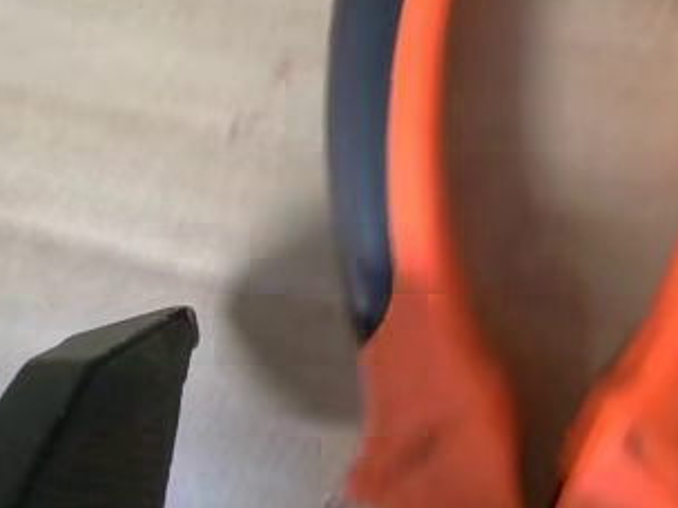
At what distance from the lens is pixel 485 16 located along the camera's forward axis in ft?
0.36

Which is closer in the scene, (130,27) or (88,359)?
(88,359)

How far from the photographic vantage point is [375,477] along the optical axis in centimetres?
9.6

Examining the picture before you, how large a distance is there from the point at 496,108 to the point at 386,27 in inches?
0.79

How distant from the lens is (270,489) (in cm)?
11.2

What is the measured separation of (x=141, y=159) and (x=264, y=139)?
1.6 cm

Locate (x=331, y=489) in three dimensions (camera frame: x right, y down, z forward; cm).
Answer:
(-0.1, 3.0, 11.1)

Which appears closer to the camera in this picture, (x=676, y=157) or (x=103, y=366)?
(x=103, y=366)

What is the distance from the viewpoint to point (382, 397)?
9.6 centimetres

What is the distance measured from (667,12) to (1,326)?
94 millimetres

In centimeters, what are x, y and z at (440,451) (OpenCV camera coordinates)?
(1.1, 2.1, 9.4)

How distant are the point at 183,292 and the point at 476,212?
39 millimetres

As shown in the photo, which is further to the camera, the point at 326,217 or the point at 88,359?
the point at 326,217

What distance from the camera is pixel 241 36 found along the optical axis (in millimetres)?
114

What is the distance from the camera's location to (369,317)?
9.7cm

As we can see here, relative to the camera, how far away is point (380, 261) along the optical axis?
0.10 m

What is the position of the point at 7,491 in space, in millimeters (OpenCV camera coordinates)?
(-25, 18, 68)

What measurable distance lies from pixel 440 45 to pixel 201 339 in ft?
0.16

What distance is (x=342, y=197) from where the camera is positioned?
99 mm

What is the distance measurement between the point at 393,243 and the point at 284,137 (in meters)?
0.03

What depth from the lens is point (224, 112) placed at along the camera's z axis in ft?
0.38
